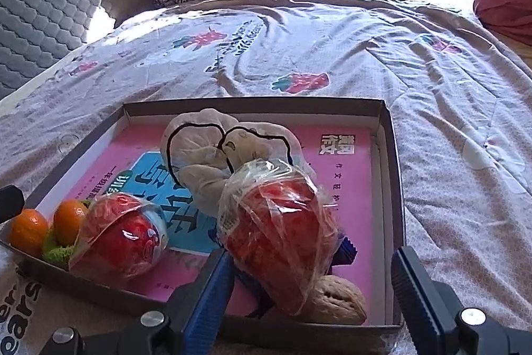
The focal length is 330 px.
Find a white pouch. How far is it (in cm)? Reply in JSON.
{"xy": [212, 154], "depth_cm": 21.6}
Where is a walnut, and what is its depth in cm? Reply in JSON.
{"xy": [333, 304], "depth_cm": 13.9}
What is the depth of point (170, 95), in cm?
40.5
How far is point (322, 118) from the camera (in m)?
0.316
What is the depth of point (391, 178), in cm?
22.6
